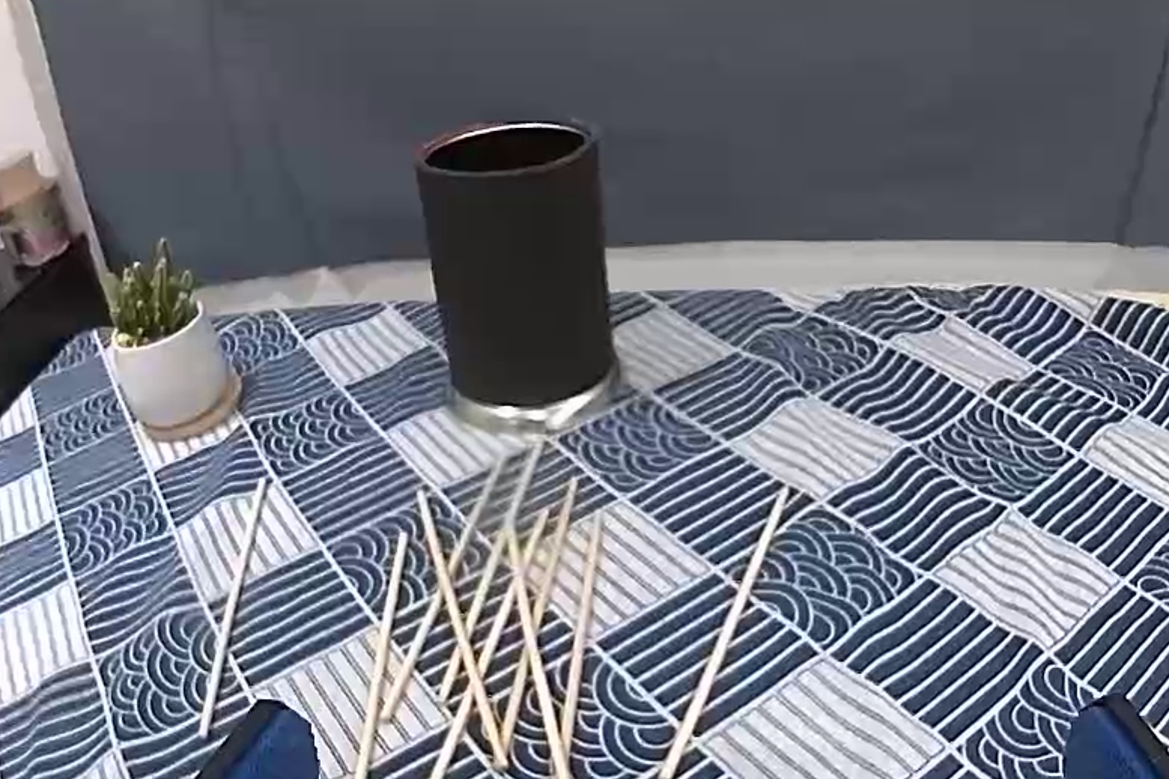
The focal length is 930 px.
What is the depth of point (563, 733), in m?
0.375
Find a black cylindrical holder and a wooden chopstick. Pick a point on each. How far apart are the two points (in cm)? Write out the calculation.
Black cylindrical holder: pixel (510, 197), depth ≈ 47.9 cm
Wooden chopstick: pixel (736, 612), depth ≈ 42.8 cm
Difference across the image ≈ 24.2 cm
Depth difference = 47.9 − 42.8 = 5.1 cm
Straight-line distance = √(difference across the image² + depth difference²) = √(24.2² + 5.1²) = 24.7 cm
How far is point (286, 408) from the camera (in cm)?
59.4
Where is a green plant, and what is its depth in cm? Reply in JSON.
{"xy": [151, 300], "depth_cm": 53.5}
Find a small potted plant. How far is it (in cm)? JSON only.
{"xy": [175, 381], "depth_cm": 54.7}
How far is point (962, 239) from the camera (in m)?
0.729
